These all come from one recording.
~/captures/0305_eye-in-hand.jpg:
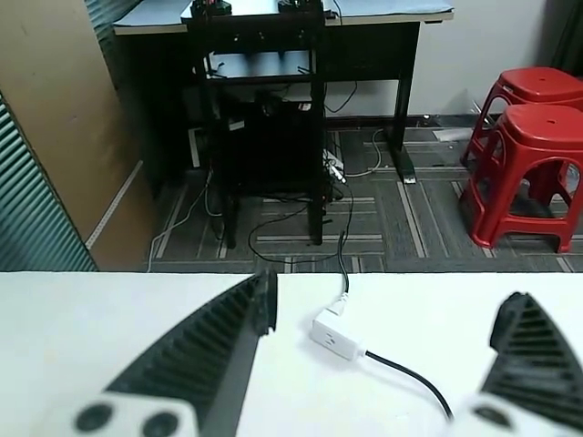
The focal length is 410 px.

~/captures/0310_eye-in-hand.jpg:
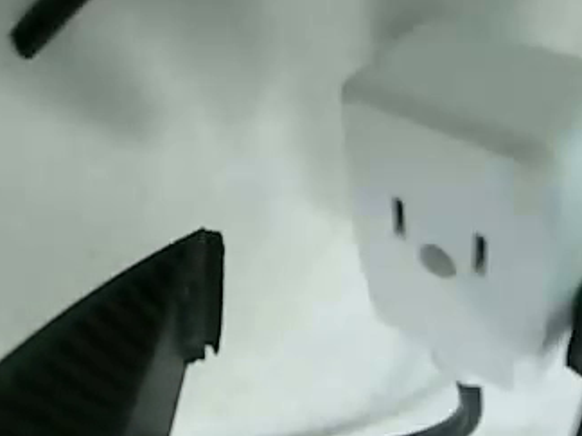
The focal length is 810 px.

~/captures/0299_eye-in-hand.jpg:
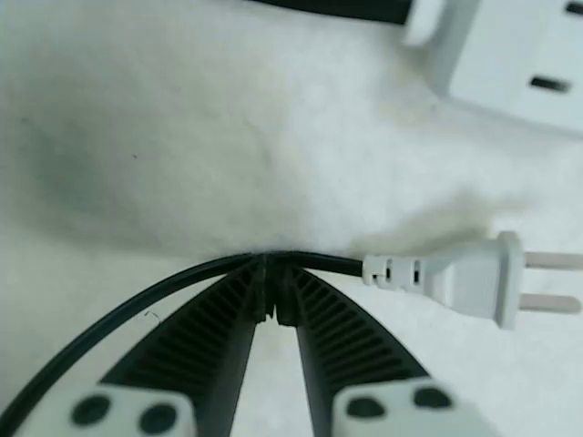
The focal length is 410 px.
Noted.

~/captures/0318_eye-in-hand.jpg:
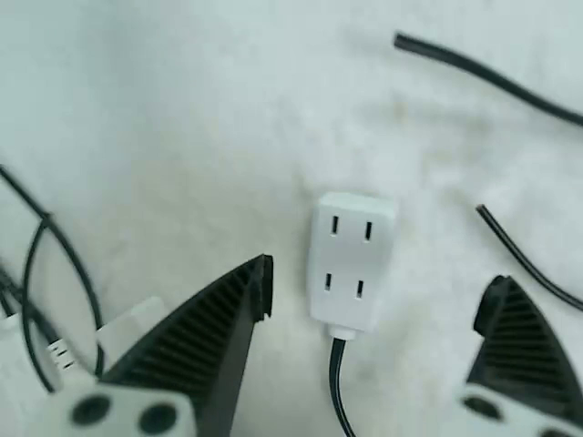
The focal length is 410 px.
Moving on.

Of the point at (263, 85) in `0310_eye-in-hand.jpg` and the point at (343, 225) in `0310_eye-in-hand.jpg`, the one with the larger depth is the point at (343, 225) in `0310_eye-in-hand.jpg`.
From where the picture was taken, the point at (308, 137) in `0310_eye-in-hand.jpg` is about 5.4 inches away.
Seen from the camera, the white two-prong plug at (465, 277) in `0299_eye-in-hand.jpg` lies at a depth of 5.0 inches.
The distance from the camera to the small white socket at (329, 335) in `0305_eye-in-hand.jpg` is 15.2 inches.
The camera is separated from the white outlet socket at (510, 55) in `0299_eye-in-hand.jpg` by 3.7 inches.
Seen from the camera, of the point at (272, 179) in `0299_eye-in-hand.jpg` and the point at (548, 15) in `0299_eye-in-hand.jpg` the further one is the point at (272, 179) in `0299_eye-in-hand.jpg`.
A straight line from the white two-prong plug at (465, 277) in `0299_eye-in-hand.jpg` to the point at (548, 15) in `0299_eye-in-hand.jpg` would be 2.9 inches long.
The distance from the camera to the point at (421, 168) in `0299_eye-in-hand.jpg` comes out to 5.1 inches.
